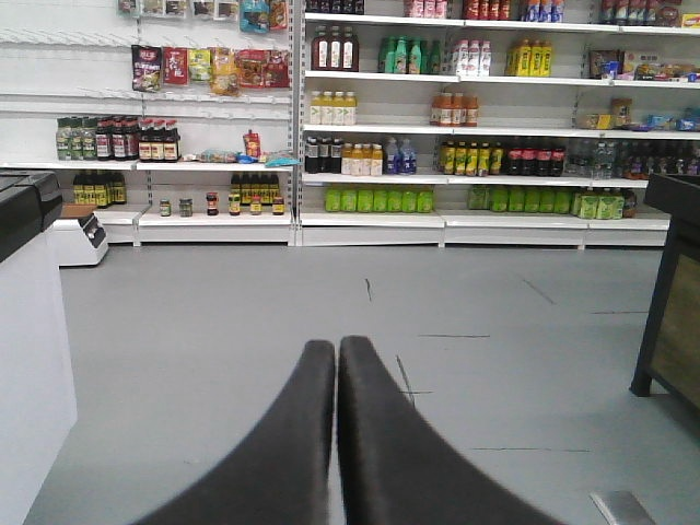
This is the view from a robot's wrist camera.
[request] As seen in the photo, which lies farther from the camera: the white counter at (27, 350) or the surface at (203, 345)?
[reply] surface at (203, 345)
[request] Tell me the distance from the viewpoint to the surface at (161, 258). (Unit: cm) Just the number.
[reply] 295.0
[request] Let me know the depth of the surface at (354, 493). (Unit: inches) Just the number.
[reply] 3.3
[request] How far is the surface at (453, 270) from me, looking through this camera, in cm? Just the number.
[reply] 292.4
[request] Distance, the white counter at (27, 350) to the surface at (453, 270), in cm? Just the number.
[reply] 233.9
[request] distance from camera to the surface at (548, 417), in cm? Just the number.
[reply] 170.5
